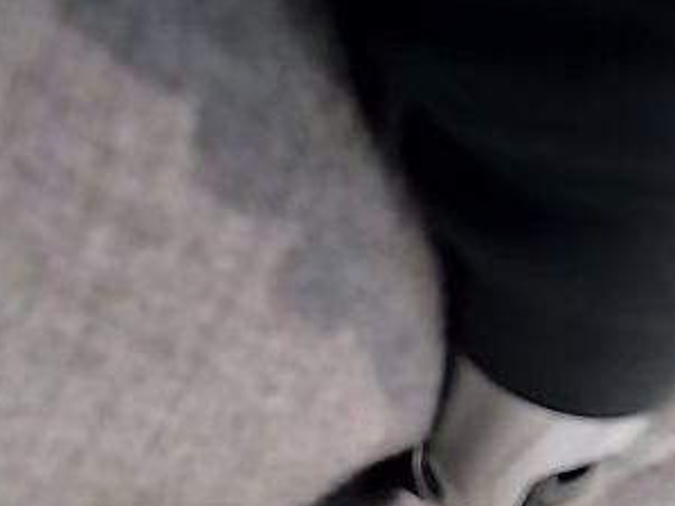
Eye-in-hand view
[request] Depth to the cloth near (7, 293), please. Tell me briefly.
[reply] 6.2 centimetres.
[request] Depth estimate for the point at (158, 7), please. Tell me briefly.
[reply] It's about 6.4 centimetres away.
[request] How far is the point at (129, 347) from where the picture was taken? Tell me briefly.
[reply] Depth: 6.6 centimetres.
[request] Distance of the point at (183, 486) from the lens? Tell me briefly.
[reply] The camera is 7.0 centimetres from the point at (183, 486).
